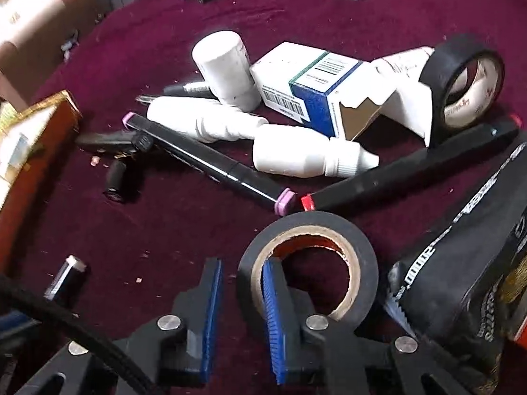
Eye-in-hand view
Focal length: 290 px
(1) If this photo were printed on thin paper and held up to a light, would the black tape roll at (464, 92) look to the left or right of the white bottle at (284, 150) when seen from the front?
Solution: right
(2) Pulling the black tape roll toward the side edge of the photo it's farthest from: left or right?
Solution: left
